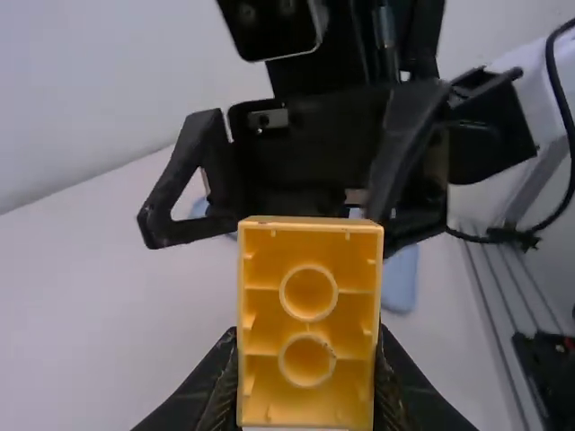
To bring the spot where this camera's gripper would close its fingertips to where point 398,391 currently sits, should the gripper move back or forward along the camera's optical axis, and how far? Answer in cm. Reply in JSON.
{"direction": "back", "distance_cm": 3.4}

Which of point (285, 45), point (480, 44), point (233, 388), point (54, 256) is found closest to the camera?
point (233, 388)

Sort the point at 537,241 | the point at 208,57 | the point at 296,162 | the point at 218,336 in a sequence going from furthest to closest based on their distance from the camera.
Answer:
the point at 208,57, the point at 537,241, the point at 218,336, the point at 296,162

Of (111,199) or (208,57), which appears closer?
(111,199)

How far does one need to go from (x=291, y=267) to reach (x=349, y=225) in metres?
0.02

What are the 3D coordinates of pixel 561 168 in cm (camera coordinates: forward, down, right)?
(68.5, -10.0, 52.5)

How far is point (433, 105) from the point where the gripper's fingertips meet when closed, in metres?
0.10

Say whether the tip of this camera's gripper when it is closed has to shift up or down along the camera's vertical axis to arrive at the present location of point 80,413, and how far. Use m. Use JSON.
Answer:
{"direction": "down", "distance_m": 0.123}

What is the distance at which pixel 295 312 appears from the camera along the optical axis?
0.268 ft

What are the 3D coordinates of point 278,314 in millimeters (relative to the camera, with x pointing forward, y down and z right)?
(84, 23, -4)

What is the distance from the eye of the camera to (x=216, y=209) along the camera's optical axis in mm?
184

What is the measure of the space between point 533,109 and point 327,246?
8.23 inches

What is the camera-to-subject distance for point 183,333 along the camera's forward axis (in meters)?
0.37

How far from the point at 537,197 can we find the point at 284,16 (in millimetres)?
770

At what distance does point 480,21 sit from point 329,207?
0.66 metres

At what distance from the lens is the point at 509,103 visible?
215 mm

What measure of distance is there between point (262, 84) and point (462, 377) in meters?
0.77

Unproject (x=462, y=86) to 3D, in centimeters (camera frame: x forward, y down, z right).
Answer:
(25.4, -9.7, 12.2)

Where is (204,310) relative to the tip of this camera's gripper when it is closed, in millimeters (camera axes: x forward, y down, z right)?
(314, 72, -107)

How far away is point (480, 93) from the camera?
0.22 meters

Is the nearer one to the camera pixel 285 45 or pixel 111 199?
pixel 285 45

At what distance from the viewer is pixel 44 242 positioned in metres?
0.43

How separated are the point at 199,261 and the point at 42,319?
0.609 feet

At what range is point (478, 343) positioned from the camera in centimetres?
50.3

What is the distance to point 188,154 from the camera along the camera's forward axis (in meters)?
0.15

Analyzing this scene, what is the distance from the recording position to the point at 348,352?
82 millimetres

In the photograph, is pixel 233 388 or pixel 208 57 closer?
pixel 233 388
